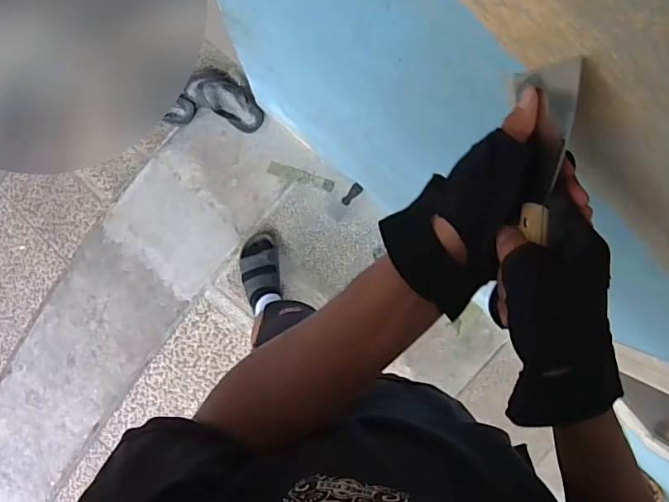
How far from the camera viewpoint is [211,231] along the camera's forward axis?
1477 mm

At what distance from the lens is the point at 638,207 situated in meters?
0.345

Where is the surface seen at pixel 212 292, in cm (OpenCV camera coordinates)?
(-36.6, 11.9, 149.1)

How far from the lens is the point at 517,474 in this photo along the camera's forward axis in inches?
13.31

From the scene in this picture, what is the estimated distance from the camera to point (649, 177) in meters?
0.305

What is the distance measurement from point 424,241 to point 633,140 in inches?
6.31

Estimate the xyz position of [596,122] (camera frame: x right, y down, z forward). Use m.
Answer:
(0.177, -0.094, 0.312)

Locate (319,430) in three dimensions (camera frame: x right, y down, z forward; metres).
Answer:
(-0.013, 0.138, 0.379)

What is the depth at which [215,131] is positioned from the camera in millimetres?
1465

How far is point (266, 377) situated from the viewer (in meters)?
0.382

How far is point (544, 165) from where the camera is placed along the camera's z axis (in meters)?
0.317

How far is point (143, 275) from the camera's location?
1466 millimetres

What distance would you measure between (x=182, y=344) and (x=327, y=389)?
3.985ft

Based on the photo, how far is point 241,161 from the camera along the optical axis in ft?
4.828
